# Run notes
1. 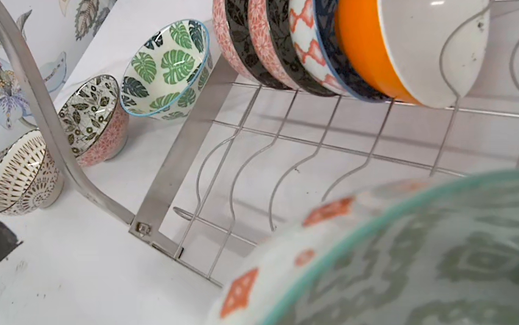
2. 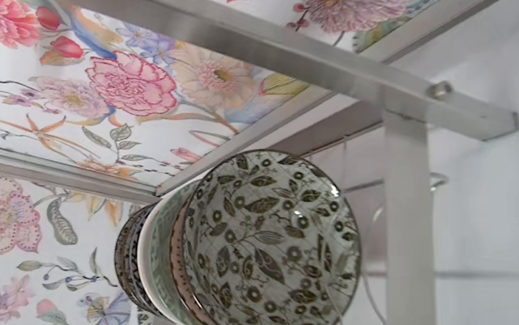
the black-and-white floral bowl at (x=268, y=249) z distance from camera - 12 in
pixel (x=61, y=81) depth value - 21 in
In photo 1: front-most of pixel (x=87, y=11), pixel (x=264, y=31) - pixel (x=264, y=31)
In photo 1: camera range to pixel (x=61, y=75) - 28 in
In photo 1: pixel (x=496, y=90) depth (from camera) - 13 in
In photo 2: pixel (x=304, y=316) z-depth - 11 in
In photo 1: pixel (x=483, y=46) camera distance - 12 in
